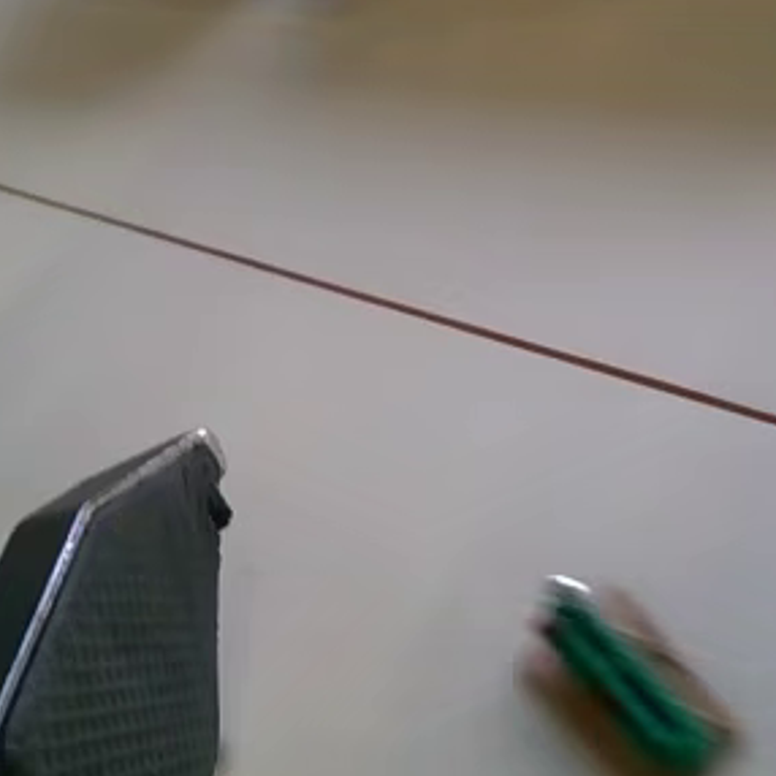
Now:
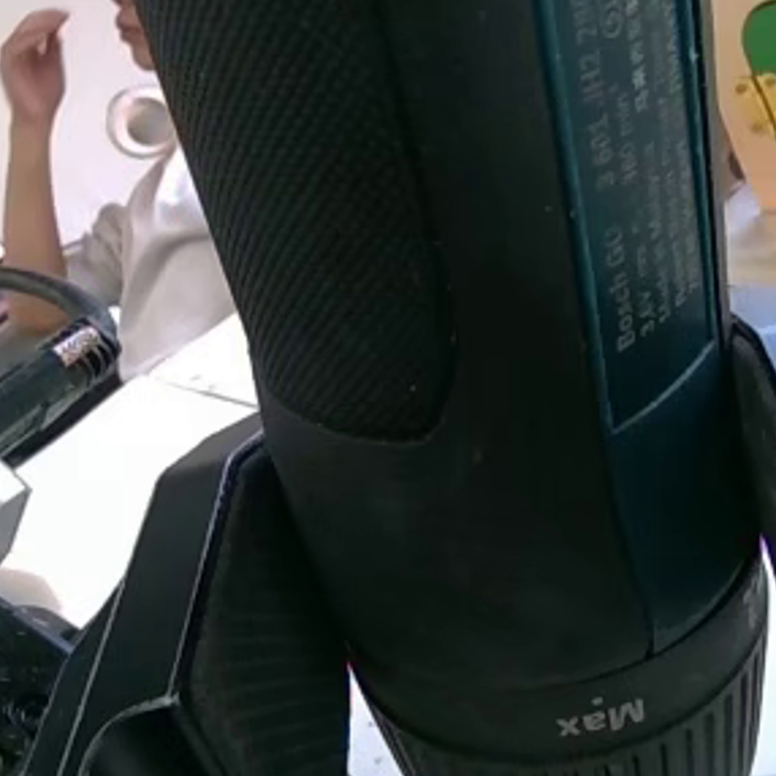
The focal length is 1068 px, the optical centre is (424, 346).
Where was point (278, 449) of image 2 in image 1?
on the gripper
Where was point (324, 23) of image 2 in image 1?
moved
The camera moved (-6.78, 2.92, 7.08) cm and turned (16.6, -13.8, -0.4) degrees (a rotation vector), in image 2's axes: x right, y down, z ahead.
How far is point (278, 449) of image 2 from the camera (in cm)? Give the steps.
Same point in image 1: it moves with the camera, so can't triangulate
Estimated depth: about 7.6 cm
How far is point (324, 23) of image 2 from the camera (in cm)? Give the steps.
Same point in image 1: it moved, so can't triangulate
Estimated depth: about 5.5 cm
